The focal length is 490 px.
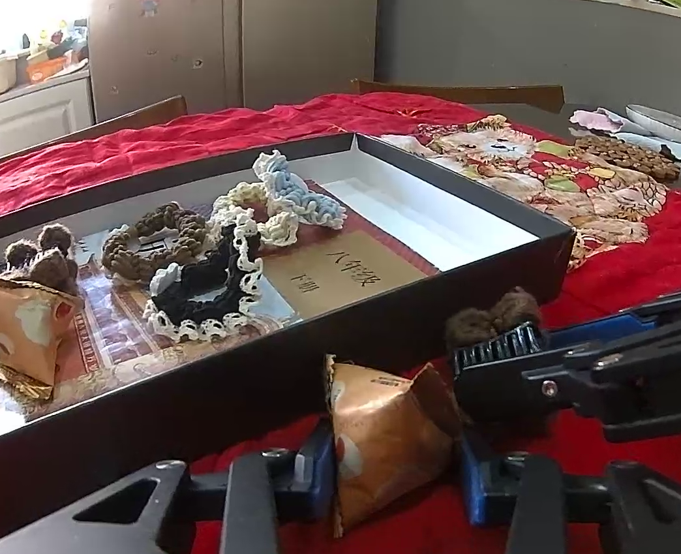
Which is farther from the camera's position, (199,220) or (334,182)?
(334,182)

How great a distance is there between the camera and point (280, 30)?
1.330 m

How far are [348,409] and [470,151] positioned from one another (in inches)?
15.44

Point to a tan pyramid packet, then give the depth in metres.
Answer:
(27, 325), 0.173 metres

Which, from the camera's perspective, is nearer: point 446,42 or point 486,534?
point 486,534

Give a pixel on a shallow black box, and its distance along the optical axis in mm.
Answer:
(245, 371), 152 mm

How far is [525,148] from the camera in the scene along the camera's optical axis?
48.5cm

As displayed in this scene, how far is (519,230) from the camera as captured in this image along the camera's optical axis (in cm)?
25.6

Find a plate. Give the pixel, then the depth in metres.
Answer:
(676, 130), 0.608 metres

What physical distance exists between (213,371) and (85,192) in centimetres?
21.6

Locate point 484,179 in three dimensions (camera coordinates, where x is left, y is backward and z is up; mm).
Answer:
(-122, -402, 86)

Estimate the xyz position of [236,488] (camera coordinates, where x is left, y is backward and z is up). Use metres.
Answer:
(0.021, -0.088, -0.041)

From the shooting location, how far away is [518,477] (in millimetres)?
97

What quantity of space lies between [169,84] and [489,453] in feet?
4.580

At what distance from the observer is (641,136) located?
60.9 centimetres

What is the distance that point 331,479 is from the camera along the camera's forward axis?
122mm

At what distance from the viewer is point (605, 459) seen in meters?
0.149

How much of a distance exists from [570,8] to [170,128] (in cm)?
92.8

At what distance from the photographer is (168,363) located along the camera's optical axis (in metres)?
0.194
